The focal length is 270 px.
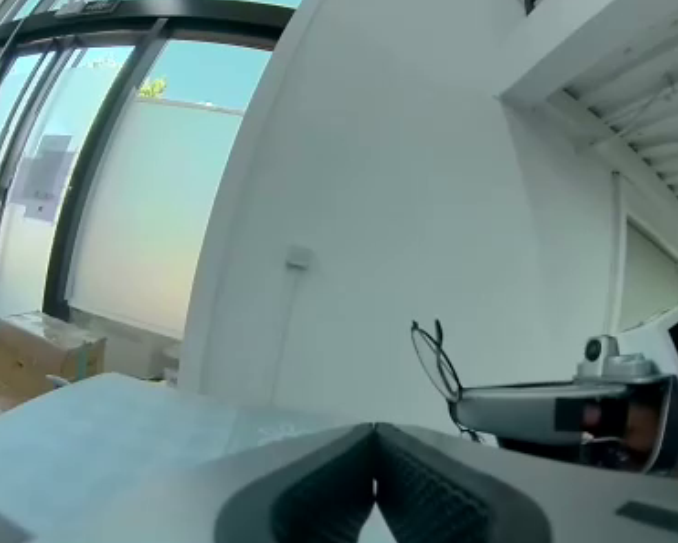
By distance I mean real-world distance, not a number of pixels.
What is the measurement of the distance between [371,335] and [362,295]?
171 mm

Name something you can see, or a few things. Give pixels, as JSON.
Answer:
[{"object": "glasses", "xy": [435, 361]}]

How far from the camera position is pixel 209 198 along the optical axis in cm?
140.2

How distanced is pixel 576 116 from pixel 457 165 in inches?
38.02

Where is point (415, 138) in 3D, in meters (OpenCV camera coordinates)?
(0.340, -0.622, 1.181)

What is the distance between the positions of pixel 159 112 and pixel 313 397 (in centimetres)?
177.2

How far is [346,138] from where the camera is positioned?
1145 millimetres

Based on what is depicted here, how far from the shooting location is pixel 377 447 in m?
0.096

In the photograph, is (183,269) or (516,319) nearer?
(516,319)

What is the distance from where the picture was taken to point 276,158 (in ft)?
3.644

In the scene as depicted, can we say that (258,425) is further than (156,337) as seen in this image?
No

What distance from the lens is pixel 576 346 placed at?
48.06 inches

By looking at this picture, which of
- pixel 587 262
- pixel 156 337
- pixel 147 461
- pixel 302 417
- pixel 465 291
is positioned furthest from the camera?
pixel 156 337

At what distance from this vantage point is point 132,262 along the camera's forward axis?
4.453ft

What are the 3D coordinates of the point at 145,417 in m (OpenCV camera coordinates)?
(-0.474, 0.338, 0.551)

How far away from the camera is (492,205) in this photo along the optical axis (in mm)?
1202

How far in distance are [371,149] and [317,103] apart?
0.324 metres

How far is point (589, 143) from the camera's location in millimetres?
1272
